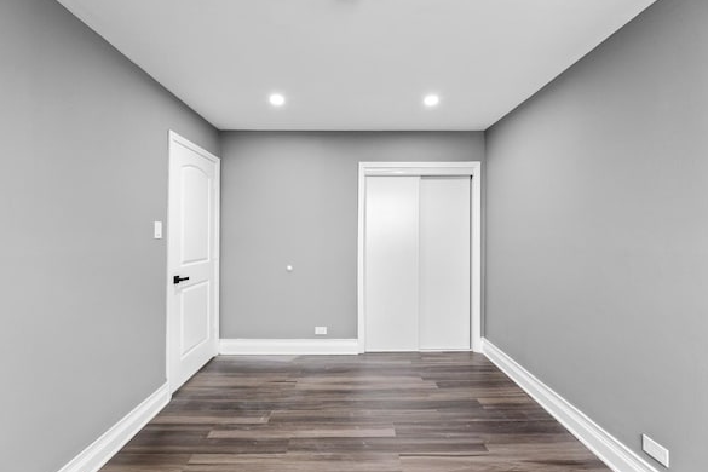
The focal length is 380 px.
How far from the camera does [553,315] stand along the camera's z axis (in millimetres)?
2773

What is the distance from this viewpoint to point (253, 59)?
7.96ft

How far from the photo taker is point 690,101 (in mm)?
1678

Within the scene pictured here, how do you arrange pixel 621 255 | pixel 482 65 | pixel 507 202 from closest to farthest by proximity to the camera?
pixel 621 255 → pixel 482 65 → pixel 507 202

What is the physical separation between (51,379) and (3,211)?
83 centimetres

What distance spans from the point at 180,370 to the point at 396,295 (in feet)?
7.27

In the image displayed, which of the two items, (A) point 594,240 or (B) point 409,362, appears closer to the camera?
(A) point 594,240

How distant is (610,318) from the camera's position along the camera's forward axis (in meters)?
2.18

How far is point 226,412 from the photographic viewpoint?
277cm

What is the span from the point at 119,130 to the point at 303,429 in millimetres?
2265

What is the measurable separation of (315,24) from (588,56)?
1.72 metres

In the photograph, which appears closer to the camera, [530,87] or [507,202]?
[530,87]

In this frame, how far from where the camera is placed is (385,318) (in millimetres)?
4177

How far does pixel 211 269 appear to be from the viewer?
12.8ft

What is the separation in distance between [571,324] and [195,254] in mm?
3127

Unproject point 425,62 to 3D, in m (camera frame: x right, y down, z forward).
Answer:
(0.47, -1.13, 2.46)

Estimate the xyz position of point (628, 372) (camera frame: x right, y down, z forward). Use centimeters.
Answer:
(148, 73, 204)

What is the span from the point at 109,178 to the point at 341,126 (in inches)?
89.2

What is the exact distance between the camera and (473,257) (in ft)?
13.6

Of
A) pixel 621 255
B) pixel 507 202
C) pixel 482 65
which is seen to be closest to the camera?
pixel 621 255

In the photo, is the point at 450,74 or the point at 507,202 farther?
the point at 507,202

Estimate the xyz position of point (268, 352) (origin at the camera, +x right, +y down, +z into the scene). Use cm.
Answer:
(-93, 126, 408)

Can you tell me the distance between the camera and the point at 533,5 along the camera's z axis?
187 centimetres
